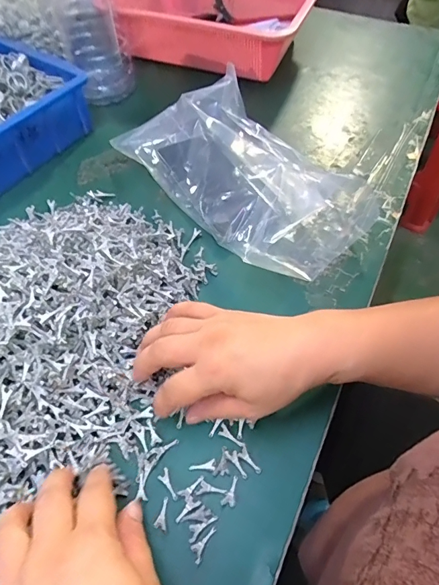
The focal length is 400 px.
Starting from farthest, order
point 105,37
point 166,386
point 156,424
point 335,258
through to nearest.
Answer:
point 105,37, point 335,258, point 156,424, point 166,386

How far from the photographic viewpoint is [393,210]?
44.1cm

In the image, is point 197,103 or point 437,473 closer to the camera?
point 437,473

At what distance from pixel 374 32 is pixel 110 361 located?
0.67m

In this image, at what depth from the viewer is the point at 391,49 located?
62.4cm

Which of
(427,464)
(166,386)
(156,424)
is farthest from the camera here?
(156,424)

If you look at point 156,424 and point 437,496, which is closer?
point 437,496

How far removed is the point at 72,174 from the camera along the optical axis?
0.48 metres

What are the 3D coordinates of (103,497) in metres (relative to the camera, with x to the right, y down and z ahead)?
(-0.070, 0.125, 0.243)

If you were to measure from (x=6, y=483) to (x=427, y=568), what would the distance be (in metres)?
0.26

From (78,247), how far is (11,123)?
0.652ft

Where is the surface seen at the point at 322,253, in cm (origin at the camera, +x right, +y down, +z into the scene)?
(10.4, -4.0, 40.5)

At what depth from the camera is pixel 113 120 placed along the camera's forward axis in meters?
0.56

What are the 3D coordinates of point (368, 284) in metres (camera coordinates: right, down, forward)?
(0.146, -0.008, 0.390)

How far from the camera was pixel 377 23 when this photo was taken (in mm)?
659

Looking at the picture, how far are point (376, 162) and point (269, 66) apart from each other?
21.2 centimetres

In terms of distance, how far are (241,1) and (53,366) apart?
0.71 metres

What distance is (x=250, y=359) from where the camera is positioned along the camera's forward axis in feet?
0.85

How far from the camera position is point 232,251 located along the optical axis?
395mm

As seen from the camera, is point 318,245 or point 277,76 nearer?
point 318,245

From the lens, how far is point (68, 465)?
0.950ft

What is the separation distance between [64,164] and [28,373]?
30.1 centimetres

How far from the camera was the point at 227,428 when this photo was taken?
30.7cm
